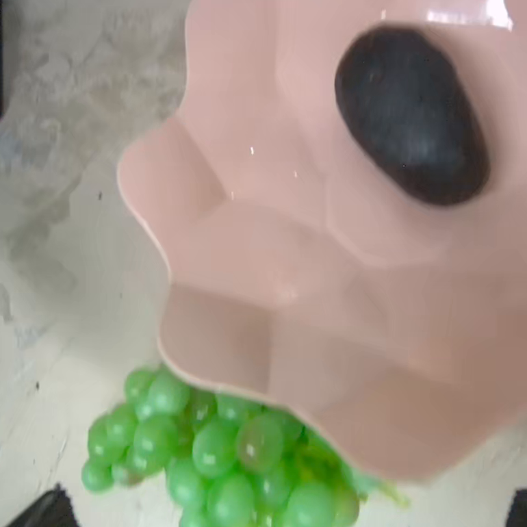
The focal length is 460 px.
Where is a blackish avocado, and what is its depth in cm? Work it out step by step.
Position in the image: (405, 107)
Opposite edges: (368, 32), (454, 204)
Size in pixels = sqrt((454 - 368)^2 + (204 - 32)^2) = 192 px
Real size ≈ 8.6 cm
Depth = focal length * real size / size in pixels = 460 * 8.6 / 192 = 20.6 cm
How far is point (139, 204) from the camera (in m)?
0.23
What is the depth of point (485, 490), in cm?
20.1
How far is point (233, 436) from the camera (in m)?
0.18
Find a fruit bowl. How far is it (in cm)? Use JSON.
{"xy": [401, 318], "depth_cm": 21.8}
